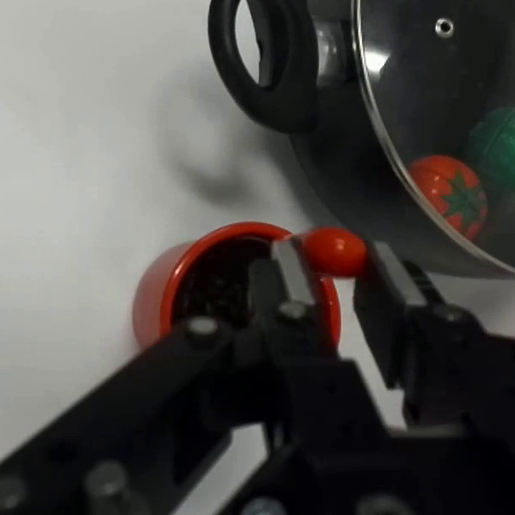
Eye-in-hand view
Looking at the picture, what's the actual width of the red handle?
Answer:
0.6 inches
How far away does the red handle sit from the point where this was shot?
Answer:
6.4 inches
